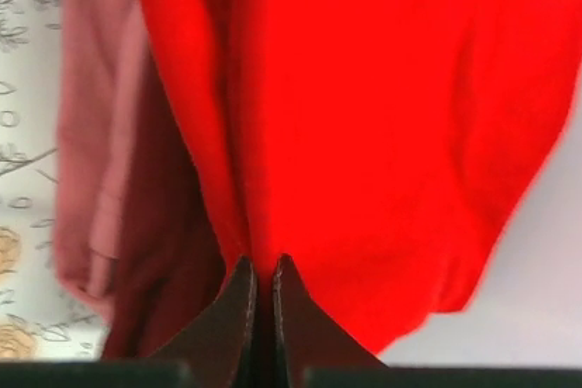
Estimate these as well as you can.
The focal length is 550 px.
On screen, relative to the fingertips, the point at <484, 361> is lower.
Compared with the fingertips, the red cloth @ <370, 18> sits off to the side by 3.9 cm to the right.
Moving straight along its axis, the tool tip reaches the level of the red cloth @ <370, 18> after 10.7 cm.
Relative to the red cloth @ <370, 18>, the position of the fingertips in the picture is lower.
